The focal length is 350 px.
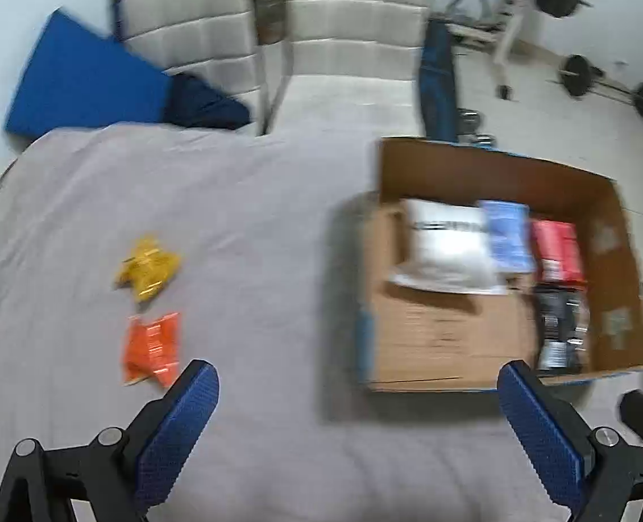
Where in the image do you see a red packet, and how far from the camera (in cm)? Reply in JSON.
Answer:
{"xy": [556, 251], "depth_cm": 38.2}

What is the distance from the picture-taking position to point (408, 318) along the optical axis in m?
0.394

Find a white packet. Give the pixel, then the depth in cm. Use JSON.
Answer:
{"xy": [444, 245], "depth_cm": 36.3}

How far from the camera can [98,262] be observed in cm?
42.6

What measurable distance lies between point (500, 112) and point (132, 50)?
1.649 metres

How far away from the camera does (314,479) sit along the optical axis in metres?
0.328

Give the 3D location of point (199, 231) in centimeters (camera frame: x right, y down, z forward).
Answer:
(-16.2, -3.9, 44.5)

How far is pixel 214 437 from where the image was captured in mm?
347

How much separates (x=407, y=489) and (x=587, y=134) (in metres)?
2.091

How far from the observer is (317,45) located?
90.0cm

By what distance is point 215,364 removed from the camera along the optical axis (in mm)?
380

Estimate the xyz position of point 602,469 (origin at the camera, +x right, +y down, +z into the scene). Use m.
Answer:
(0.060, 0.046, 0.047)

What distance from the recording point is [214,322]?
40.0cm

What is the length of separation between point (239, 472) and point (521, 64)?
2.432 meters

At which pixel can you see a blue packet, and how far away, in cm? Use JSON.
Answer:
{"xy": [509, 234], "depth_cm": 38.8}

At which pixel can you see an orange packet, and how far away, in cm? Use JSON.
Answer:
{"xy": [152, 348], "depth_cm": 35.6}

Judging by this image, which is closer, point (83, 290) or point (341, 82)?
point (83, 290)

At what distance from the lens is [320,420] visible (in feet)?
1.164

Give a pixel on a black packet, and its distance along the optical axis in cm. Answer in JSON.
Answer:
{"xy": [561, 326], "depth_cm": 35.7}

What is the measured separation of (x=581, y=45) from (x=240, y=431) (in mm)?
2672

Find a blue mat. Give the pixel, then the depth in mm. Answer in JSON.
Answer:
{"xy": [87, 80], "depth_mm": 592}

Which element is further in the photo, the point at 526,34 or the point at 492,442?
the point at 526,34

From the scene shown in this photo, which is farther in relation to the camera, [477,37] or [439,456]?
[477,37]
